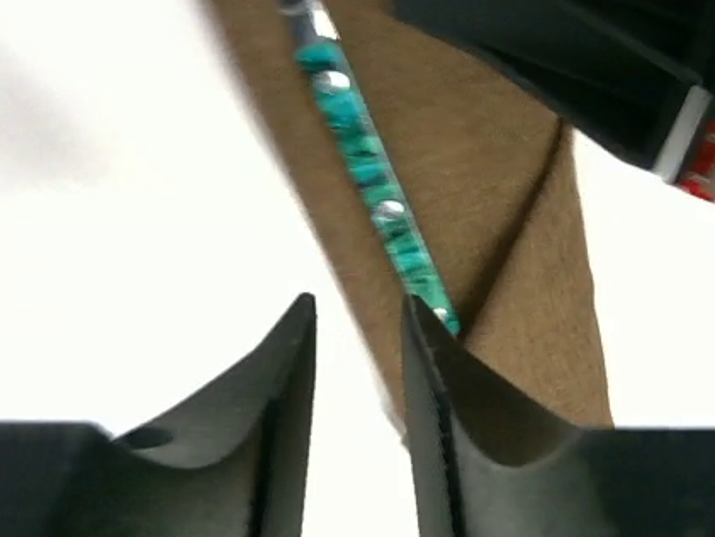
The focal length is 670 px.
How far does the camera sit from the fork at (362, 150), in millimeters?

214

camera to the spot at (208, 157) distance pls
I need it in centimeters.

21.5

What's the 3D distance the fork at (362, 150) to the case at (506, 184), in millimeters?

52

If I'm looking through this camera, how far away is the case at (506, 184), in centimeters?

22.8

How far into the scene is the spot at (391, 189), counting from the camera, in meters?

0.221

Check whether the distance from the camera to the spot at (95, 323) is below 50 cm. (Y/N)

Y

